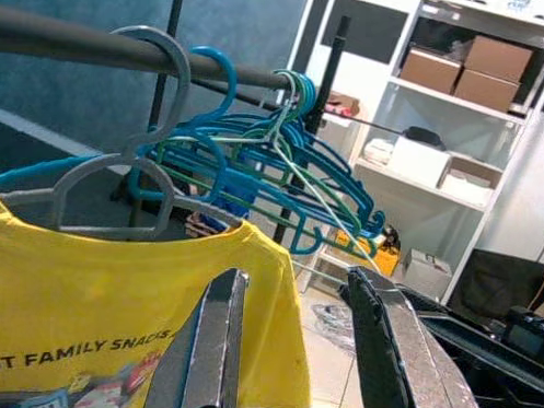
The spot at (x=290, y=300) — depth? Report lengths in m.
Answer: 0.429m
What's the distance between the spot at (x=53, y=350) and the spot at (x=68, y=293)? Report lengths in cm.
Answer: 5.2cm
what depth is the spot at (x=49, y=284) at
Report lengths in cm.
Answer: 30.3cm
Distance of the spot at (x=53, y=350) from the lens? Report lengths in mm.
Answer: 330mm
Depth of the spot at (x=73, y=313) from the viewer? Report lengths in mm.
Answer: 327mm
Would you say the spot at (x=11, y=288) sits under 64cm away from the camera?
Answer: yes
